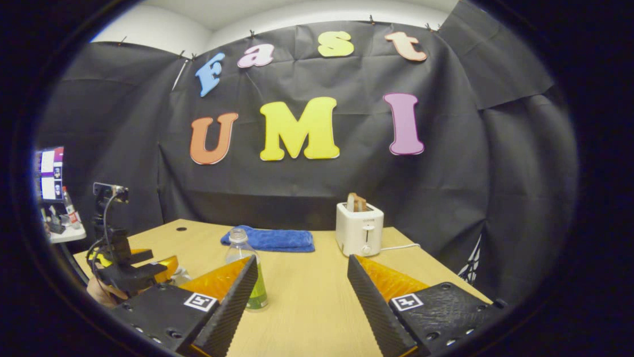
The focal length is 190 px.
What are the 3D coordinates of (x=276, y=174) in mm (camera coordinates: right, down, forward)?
(-181, -22, 805)

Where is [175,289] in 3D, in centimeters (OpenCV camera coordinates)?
(-7.5, 6.8, 5.6)

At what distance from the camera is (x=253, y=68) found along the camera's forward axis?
0.861 meters

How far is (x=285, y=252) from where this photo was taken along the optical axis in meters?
0.574

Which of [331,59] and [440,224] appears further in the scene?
[331,59]

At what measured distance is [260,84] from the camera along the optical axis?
84.7cm

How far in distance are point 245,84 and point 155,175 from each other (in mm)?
937

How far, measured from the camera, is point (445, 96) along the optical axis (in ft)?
2.004

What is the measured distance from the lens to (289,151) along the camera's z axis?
80.0 centimetres

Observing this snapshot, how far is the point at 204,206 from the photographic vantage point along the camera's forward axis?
0.879 metres

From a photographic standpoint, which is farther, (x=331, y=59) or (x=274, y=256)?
(x=331, y=59)

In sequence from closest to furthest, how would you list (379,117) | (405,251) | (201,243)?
(405,251) < (201,243) < (379,117)

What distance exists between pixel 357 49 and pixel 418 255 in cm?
113.1

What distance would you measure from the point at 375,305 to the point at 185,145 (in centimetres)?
123.8

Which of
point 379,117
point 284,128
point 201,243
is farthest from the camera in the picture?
point 284,128

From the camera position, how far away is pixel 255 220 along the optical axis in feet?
2.719

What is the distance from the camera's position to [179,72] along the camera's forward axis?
96.9 cm

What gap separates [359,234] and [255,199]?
0.520 meters

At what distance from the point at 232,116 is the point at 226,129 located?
89 millimetres

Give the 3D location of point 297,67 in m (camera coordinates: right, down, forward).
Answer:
(-0.095, -0.683, 0.818)

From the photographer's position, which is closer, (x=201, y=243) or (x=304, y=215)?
(x=201, y=243)

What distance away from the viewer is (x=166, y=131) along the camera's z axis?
3.108 feet

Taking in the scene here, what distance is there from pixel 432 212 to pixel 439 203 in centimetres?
5.3
